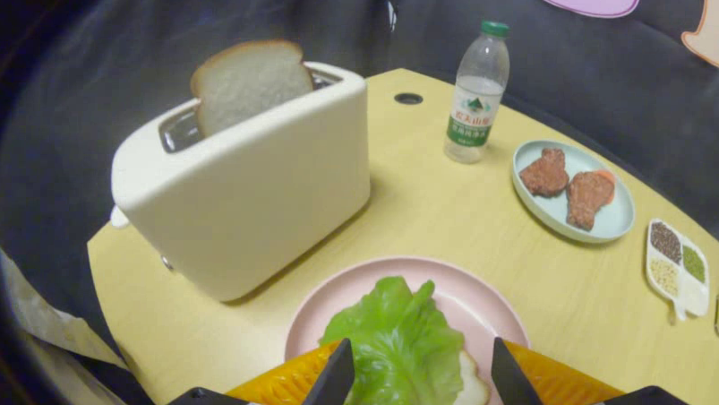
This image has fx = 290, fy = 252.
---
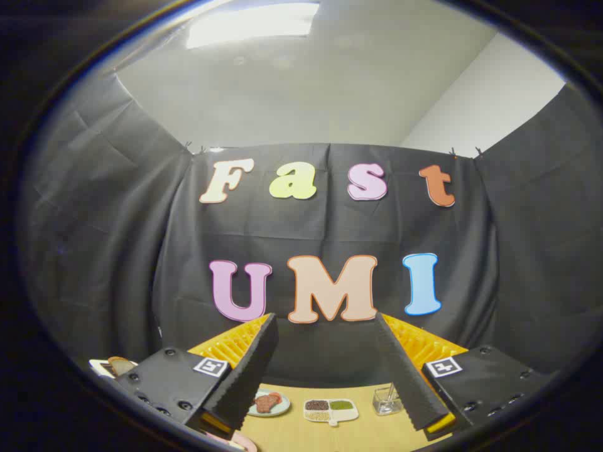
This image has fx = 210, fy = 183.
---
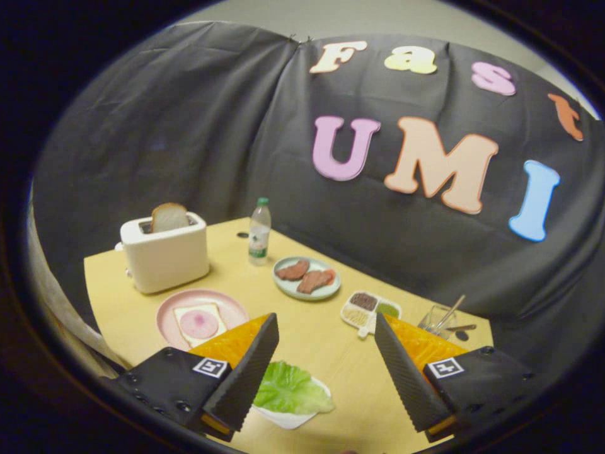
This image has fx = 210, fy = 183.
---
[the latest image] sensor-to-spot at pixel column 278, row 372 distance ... 297 millimeters
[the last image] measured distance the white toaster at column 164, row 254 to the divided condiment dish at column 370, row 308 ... 549 millimeters
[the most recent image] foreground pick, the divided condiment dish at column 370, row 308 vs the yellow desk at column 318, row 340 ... The yellow desk
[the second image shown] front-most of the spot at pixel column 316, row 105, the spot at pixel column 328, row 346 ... The spot at pixel column 328, row 346
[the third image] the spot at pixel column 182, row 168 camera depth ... 806 millimeters
